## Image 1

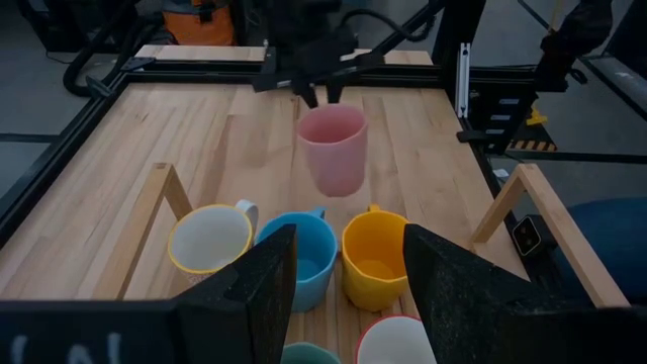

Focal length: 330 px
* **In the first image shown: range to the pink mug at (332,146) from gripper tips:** 29.2 centimeters.
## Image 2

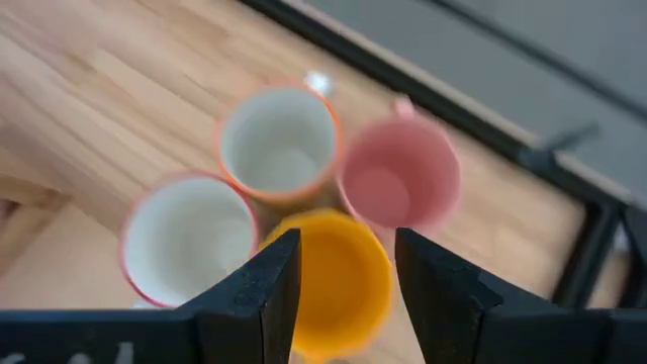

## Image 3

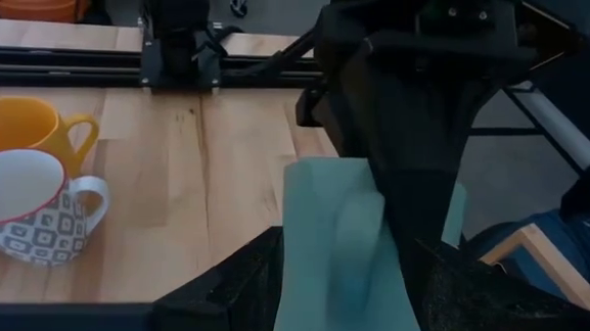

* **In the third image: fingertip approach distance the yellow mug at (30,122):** 27.1 centimeters.
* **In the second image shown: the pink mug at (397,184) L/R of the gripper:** Right.
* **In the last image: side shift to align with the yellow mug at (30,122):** Left by 33.2 centimeters.
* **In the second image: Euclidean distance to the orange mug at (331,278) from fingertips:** 13.2 centimeters.
